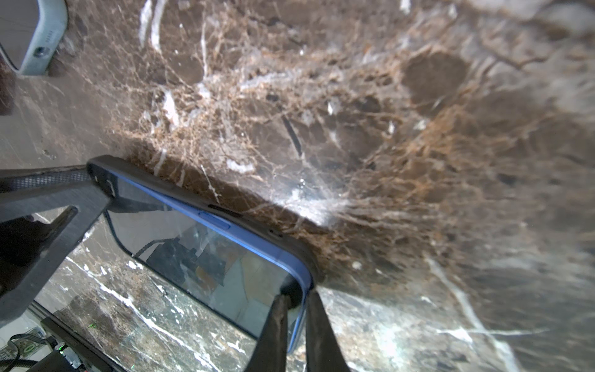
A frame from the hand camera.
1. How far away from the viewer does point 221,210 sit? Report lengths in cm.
Around 10.2 cm.
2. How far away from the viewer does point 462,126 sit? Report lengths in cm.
Around 6.2 cm.
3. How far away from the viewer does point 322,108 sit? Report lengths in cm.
Around 7.7 cm.
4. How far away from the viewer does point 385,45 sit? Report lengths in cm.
Around 6.3 cm.
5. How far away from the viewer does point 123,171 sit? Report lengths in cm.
Around 11.7 cm.
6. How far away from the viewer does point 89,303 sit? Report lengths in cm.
Around 26.4 cm.
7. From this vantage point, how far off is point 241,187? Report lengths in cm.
Around 10.3 cm.
